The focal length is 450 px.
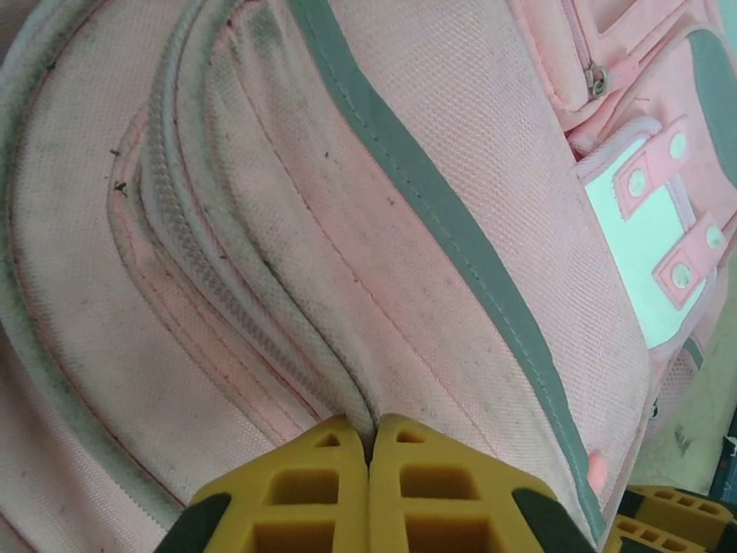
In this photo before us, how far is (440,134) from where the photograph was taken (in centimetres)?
11.9

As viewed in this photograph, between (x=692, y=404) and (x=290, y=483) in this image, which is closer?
(x=290, y=483)

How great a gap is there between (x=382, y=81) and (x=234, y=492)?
0.093 m

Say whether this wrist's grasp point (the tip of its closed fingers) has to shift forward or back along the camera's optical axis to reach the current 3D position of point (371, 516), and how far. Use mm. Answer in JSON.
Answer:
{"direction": "back", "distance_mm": 35}

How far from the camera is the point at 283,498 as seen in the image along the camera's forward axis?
0.072 metres

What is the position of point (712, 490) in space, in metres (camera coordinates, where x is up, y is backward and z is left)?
(-0.189, -0.389, -0.305)

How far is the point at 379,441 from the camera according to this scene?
0.079 metres

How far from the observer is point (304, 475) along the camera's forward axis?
0.072 m

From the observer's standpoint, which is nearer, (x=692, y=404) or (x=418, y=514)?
(x=418, y=514)

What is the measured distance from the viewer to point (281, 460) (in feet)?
0.241

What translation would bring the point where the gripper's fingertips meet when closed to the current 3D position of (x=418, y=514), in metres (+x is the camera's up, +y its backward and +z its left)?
(0.002, 0.035, -0.006)

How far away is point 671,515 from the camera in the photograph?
0.882 ft

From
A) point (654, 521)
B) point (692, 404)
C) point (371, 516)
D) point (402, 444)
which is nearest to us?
point (371, 516)

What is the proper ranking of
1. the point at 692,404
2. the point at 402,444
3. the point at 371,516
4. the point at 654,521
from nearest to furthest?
the point at 371,516, the point at 402,444, the point at 654,521, the point at 692,404

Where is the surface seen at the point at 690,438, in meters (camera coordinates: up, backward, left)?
(-0.139, -0.374, -0.275)

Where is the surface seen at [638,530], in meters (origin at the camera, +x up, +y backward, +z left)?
(-0.145, -0.250, -0.155)

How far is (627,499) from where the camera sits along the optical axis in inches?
11.42

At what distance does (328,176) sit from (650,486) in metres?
0.321

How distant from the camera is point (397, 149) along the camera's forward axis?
0.104 meters

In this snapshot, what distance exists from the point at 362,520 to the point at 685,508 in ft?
0.994

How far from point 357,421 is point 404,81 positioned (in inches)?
3.22

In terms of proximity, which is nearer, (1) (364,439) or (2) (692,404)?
(1) (364,439)

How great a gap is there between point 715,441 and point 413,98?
0.456 m

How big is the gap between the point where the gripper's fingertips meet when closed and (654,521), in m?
0.281

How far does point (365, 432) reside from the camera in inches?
3.31
